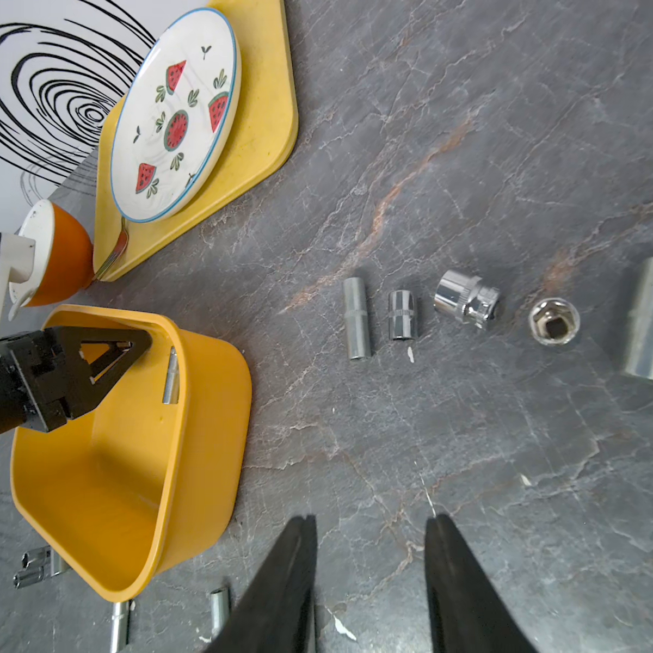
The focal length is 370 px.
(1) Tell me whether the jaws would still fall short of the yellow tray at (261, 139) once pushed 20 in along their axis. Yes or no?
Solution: No.
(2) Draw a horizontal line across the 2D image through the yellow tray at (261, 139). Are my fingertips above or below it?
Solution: Below.
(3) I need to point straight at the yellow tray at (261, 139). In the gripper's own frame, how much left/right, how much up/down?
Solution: Left by 0.093 m; up by 0.081 m.
